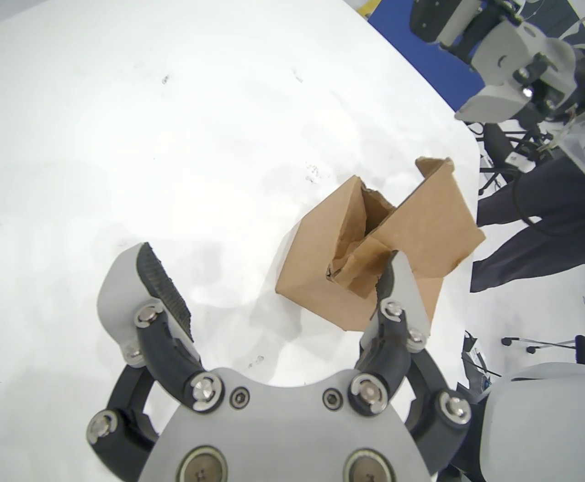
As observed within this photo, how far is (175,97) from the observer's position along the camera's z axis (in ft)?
0.643

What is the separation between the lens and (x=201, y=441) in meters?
0.049

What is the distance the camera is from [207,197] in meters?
0.184

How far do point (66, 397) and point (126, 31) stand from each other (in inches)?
12.16

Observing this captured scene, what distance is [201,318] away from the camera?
15.9 centimetres

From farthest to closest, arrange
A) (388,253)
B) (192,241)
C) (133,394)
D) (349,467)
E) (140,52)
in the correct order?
(140,52)
(192,241)
(388,253)
(133,394)
(349,467)

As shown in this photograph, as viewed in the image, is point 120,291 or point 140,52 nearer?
point 120,291

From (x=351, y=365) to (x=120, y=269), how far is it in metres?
0.199

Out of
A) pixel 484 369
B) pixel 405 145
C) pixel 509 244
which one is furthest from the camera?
pixel 484 369

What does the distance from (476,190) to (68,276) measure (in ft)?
1.918

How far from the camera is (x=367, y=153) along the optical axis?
29.0cm

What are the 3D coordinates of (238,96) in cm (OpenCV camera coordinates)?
(-4.8, -15.7, 22.6)

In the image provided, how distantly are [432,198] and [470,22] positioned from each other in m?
0.179

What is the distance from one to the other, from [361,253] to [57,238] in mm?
191

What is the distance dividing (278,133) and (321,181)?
0.228 feet

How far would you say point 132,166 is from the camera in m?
0.166

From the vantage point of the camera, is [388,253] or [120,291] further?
[388,253]

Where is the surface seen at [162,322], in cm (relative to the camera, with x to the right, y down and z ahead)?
(-4.1, 2.6, 7.3)

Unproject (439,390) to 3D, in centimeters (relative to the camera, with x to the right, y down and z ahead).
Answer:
(5.1, 4.8, 6.8)

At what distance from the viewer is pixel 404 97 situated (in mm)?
374

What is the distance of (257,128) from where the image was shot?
22.5cm

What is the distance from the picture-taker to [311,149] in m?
0.249

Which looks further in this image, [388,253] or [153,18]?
[153,18]
